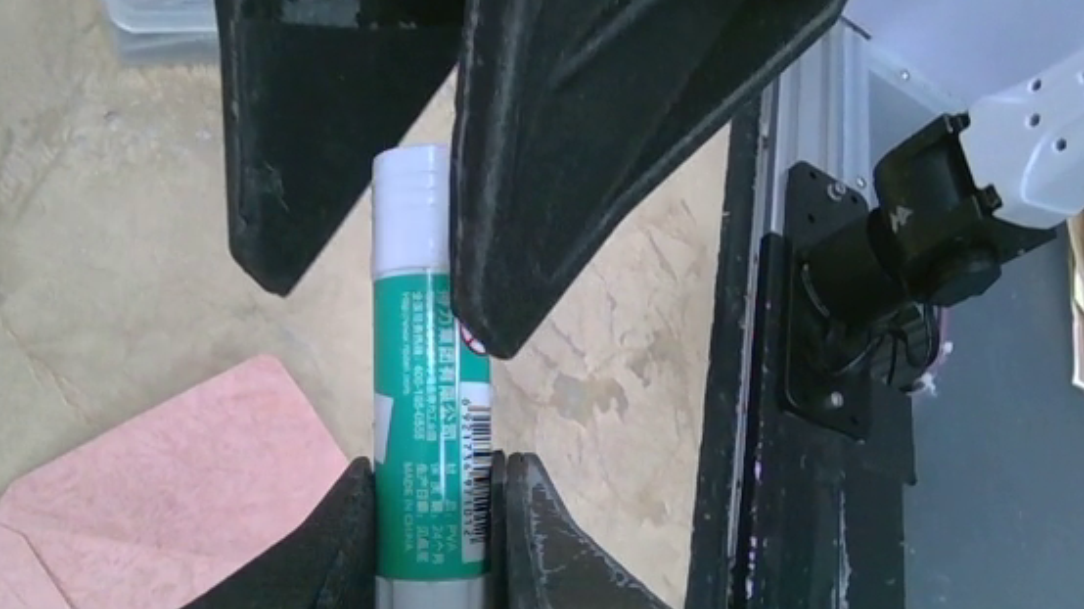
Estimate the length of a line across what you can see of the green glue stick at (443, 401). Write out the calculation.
Real span ≈ 1.8 cm
Opposite edges: (374, 403), (489, 401)
Apparent span = √((489 - 374)² + (403 - 401)²) = 115 px
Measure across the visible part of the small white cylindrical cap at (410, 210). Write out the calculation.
Real span ≈ 1.9 cm
Opposite edges: (410, 147), (410, 271)
Apparent span = 271 - 147 = 124 px
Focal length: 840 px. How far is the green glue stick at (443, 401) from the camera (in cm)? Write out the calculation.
Depth = focal length · real span / apparent span = 840 · 1.8 / 115 = 13.1 cm
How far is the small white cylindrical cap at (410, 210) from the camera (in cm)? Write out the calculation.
Depth = focal length · real span / apparent span = 840 · 1.9 / 124 = 12.9 cm
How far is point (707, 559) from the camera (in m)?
0.448
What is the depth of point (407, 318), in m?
0.131
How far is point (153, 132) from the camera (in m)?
0.395
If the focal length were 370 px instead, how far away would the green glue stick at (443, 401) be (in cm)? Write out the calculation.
Depth = focal length · real span / apparent span = 370 · 1.8 / 115 = 5.8 cm
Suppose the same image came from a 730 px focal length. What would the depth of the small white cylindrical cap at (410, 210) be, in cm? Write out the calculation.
Depth = focal length · real span / apparent span = 730 · 1.9 / 124 = 11.2 cm
